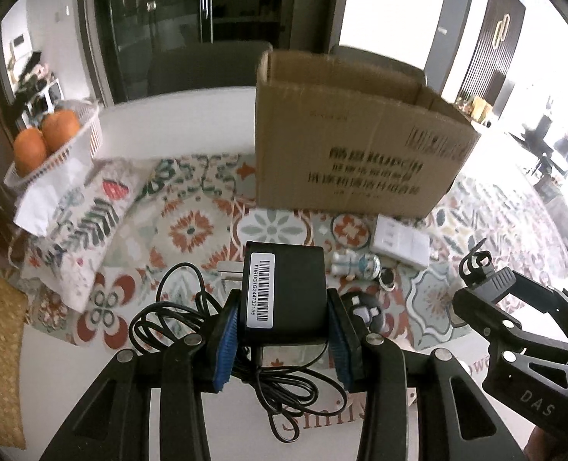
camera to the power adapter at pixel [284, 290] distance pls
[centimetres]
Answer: 10.8
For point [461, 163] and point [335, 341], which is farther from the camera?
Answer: point [461, 163]
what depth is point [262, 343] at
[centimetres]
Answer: 9.8
